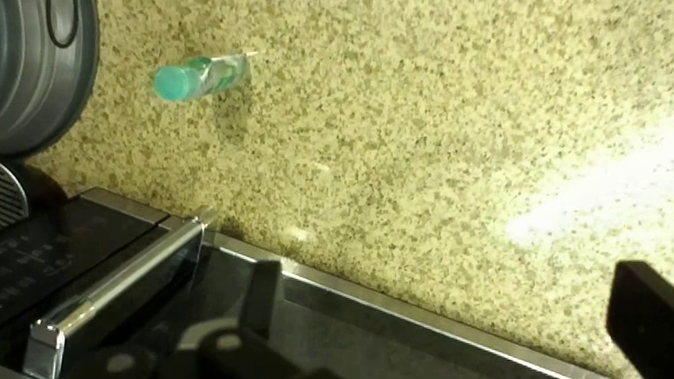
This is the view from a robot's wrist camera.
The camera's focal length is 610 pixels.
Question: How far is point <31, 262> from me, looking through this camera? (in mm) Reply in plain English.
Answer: The distance from the camera to point <31, 262> is 415 mm.

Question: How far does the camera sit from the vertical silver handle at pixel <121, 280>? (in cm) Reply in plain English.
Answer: The range from the camera to the vertical silver handle at pixel <121, 280> is 37 cm.

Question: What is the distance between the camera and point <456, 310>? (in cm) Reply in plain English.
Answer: Measured from the camera, point <456, 310> is 54 cm away.

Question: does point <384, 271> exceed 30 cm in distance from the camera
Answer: Yep

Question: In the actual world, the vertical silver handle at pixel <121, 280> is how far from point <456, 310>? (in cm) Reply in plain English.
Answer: Taking depth into account, the vertical silver handle at pixel <121, 280> and point <456, 310> are 30 cm apart.

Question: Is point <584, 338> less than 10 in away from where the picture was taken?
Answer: Nope

